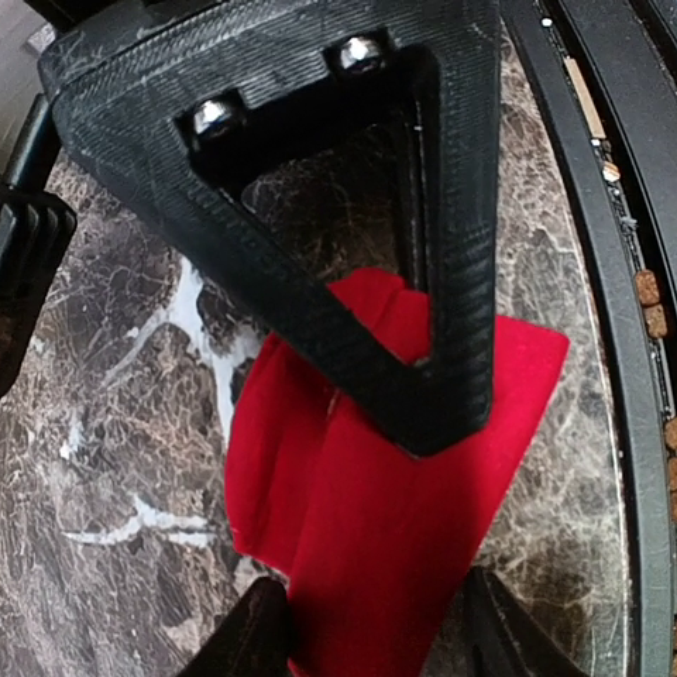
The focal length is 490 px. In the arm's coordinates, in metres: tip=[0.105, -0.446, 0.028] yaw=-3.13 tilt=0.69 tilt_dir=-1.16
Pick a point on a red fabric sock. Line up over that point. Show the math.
Red fabric sock: pixel (374, 532)
Spot straight below the gripper: (375, 593)
Offset right in the image ~ 0.003 m
Offset up in the image ~ 0.015 m
Image right, in the arm's axes = (cos(yaw), sin(yaw)) = (cos(-3.13), sin(-3.13)) = (-1.000, -0.012)
Image up, in the arm's axes = (-sin(yaw), cos(yaw)) = (0.012, -1.000)
Move = offset right * image right + offset up * image up = 0.003 * (-1.000, -0.012) + 0.015 * (0.012, -1.000) = (-0.003, -0.015) m
New position = tip + move = (0.105, -0.446) + (-0.003, -0.015) = (0.102, -0.461) m
Distance to move = sqrt((-0.003)**2 + (-0.015)**2) = 0.015 m
Lined up to begin with (within 0.02 m)? 0.015 < 0.02, so yes
